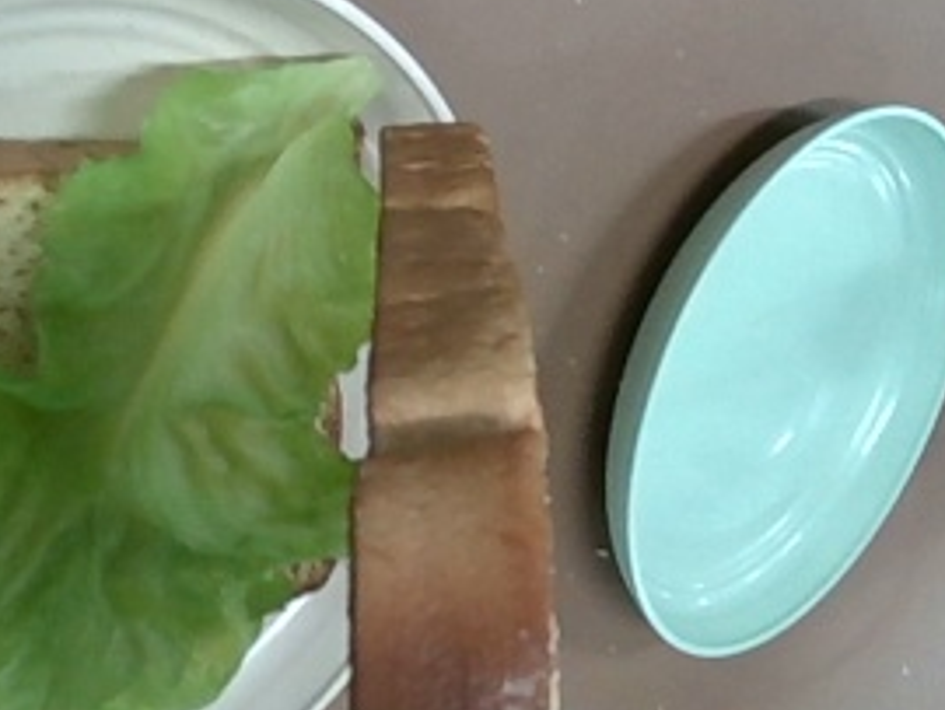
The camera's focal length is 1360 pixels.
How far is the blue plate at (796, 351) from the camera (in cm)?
46.4
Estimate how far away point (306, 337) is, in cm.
25.5
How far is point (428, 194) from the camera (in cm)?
18.5
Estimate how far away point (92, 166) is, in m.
0.242
